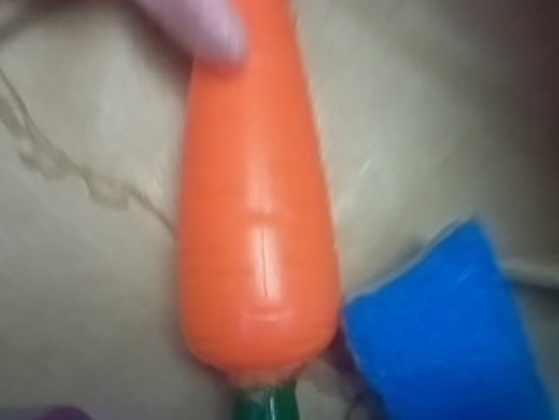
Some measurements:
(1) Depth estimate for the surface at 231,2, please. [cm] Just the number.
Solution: 10.7
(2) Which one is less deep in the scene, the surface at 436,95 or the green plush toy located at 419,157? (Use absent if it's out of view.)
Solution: absent
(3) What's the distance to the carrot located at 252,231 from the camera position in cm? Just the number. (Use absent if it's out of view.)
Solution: 10.1
